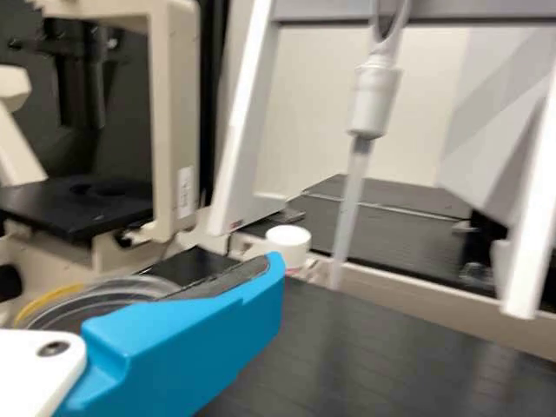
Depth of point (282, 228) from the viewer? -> 40.8 cm.
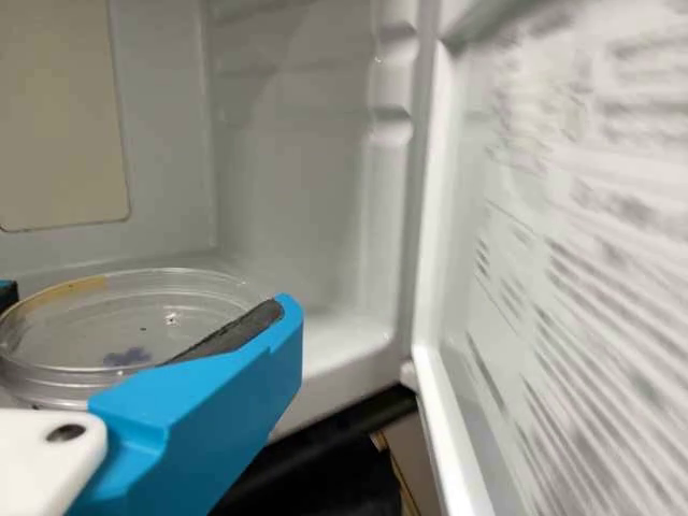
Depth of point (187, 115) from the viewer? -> 43.8 cm.
